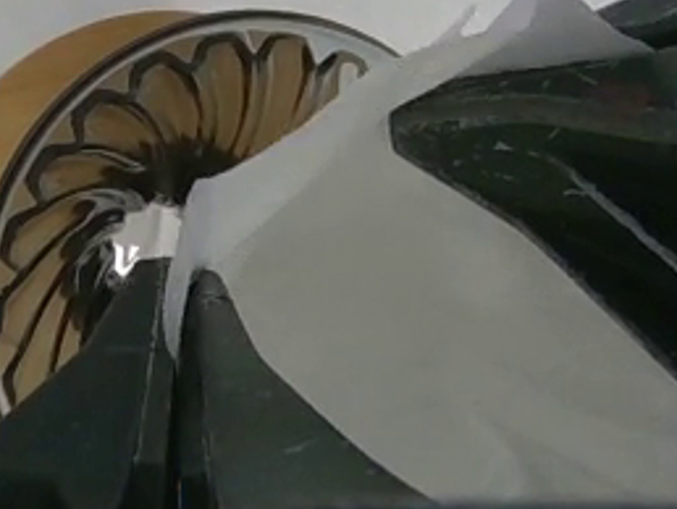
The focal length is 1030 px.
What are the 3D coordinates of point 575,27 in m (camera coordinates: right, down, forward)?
(0.034, -0.033, 0.152)

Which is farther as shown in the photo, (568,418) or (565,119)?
(568,418)

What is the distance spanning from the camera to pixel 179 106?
205 millimetres

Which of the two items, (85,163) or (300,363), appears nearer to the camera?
(300,363)

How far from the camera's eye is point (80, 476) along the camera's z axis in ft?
0.249

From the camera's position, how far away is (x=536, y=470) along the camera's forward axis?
19.1 cm

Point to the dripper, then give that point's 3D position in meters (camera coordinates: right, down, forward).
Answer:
[103,153], at (-0.046, -0.020, 0.197)

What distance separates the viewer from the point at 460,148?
6.41 inches

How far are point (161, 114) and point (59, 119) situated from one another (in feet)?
0.105

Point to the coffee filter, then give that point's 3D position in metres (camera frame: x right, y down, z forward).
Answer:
[444,295], at (0.017, 0.007, 0.181)

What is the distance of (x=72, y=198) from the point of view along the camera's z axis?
195 millimetres

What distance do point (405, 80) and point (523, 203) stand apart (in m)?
0.027

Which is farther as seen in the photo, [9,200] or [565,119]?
[9,200]

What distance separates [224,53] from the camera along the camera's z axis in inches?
7.74

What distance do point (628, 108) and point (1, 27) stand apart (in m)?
0.275

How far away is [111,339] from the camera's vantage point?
11.1 cm

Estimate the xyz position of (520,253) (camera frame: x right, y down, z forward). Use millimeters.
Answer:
(30, -1, 180)

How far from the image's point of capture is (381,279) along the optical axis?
0.176 metres

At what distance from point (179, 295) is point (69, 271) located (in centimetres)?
8.3
